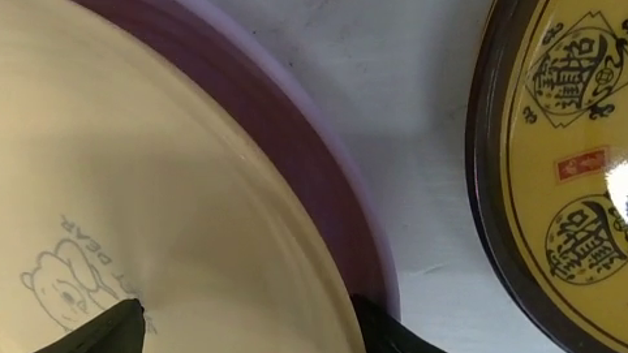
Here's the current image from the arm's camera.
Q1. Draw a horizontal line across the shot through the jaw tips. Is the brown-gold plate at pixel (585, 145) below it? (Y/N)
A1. N

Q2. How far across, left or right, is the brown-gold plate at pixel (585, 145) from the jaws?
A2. right 7.4cm

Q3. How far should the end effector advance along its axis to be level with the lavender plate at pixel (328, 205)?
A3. approx. 1.4cm

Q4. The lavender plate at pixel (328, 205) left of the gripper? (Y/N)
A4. N

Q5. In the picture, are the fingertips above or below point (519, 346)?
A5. above

